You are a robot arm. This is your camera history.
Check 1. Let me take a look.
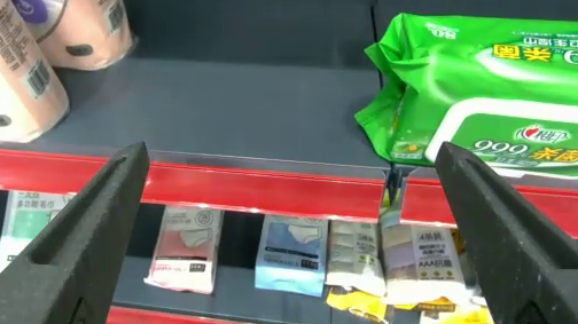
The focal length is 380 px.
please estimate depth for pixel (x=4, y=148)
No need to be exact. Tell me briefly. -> It's roughly 31 cm from the lens.
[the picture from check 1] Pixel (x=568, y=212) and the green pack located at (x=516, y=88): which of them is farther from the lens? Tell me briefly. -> The more distant is pixel (x=568, y=212).
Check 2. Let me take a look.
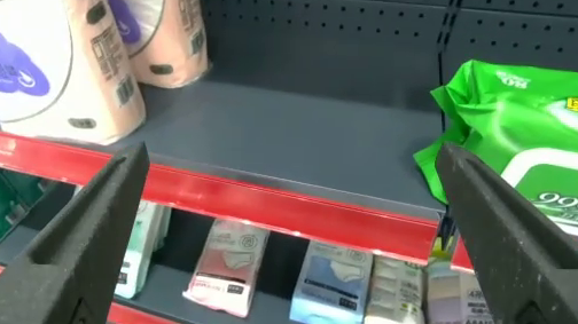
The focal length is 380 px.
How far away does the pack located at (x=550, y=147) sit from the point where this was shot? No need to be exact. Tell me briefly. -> Approximately 23 cm.
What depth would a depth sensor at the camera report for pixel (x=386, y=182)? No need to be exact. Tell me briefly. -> I'd say 33 cm.
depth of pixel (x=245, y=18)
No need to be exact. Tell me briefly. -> Pixel (x=245, y=18) sits about 54 cm away.
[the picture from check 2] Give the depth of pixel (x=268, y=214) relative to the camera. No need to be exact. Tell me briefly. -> Looks like 33 cm.
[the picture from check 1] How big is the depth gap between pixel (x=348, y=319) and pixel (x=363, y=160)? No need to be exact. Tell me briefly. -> Roughly 32 cm.
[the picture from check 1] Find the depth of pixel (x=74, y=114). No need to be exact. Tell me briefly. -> It's 34 cm away.
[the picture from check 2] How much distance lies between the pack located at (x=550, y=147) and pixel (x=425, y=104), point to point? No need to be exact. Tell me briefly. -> Straight line: 19 cm.
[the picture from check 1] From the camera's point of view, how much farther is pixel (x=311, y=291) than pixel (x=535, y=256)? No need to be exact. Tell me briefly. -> Something like 56 cm.
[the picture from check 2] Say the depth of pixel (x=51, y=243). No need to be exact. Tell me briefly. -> 8 cm, roughly.
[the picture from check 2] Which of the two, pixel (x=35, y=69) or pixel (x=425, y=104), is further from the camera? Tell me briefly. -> Pixel (x=425, y=104) lies farther out.
